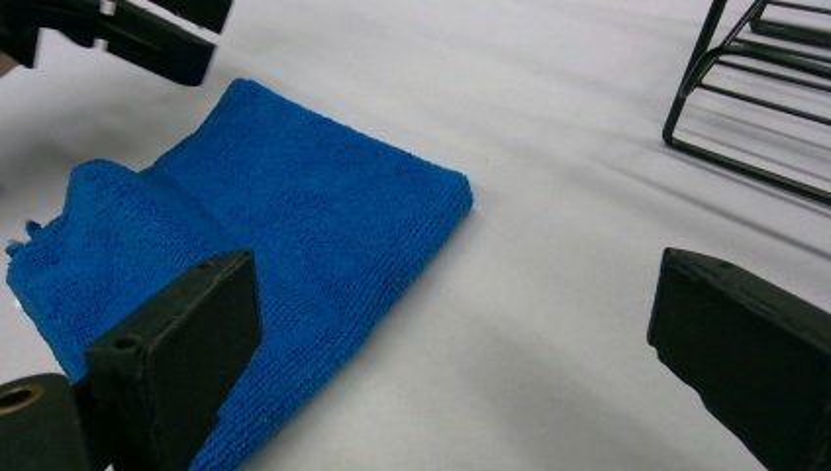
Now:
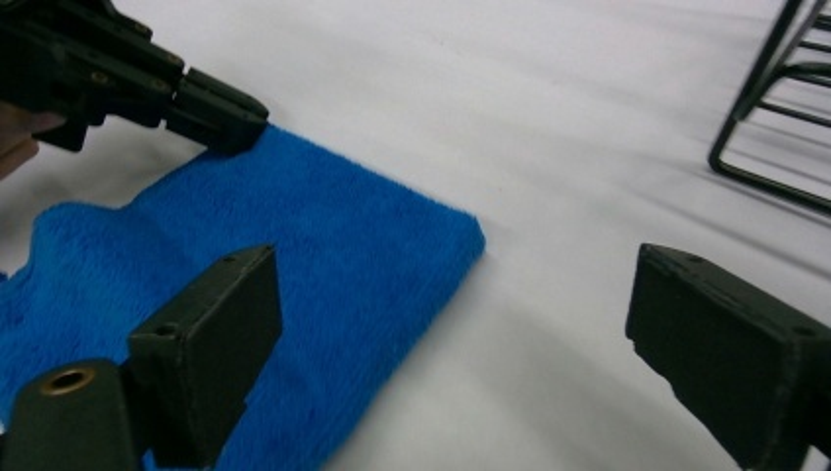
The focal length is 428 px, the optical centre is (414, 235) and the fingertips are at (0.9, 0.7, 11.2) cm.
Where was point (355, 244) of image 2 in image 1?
[361, 198]
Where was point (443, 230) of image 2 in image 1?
[439, 185]
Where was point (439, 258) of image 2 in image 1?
[436, 207]
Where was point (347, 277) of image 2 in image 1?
[355, 224]
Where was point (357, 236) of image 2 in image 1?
[363, 192]
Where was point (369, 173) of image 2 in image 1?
[373, 140]
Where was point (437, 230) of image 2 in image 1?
[433, 185]
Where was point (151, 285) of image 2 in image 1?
[182, 227]
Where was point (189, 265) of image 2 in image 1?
[210, 218]
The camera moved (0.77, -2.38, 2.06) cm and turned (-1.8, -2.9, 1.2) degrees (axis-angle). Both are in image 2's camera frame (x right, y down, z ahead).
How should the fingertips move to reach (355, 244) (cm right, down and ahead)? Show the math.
Match in image 1: (361, 198)
Lens distortion: small
Corrected for the turn = (361, 198) rotated by (1.8, 2.9, -1.2) degrees = (382, 186)
Parallax in y = 186 - 244 = -58 px
Pixels from centre = 186 - 235 = -49 px
Depth = (focal length · move down - pixels from centre · move ahead) / parallax = (428 · (-2.38) - (-49) · 2.06) / (-58) = (-1018.64 - (-100.94)) / (-58) = -917.7 / (-58) = 15.8 cm
Right of the camera = (x - centre x) · depth / focal length = (355 - 414) · 15.8 / 428 = -2.2 cm
Down from the camera = (y - centre y) · depth / focal length = (244 - 235) · 15.8 / 428 = 0.3 cm
Offset = (right, down, depth) - fingertips = (-2.2, 0.3, 15.8) - (0.9, 0.7, 11.2) = (-3.1, -0.4, 4.6) cm
Between the fingers? no
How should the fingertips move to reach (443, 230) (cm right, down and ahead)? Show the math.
Match in image 1: (439, 185)
Lens distortion: small
Corrected for the turn = (439, 185) rotated by (1.8, 2.9, -1.2) degrees = (460, 170)
Parallax in y = 170 - 230 = -60 px
Pixels from centre = 170 - 235 = -65 px
Depth = (focal length · move down - pixels from centre · move ahead) / parallax = (428 · (-2.38) - (-65) · 2.06) / (-60) = (-1018.64 - (-133.9)) / (-60) = -884.74 / (-60) = 14.7 cm
Right of the camera = (x - centre x) · depth / focal length = (443 - 414) · 14.7 / 428 = 1.0 cm
Down from the camera = (y - centre y) · depth / focal length = (230 - 235) · 14.7 / 428 = -0.2 cm
Offset = (right, down, depth) - fingertips = (1.0, -0.2, 14.7) - (0.9, 0.7, 11.2) = (0.1, -0.9, 3.5) cm
Between the fingers? no
